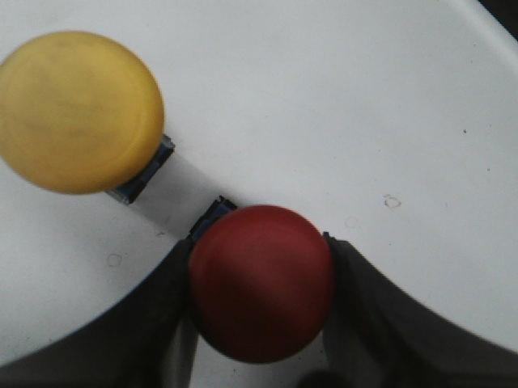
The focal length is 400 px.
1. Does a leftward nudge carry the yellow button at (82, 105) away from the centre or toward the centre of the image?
away from the centre
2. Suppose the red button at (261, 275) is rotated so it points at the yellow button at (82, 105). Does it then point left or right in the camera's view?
left
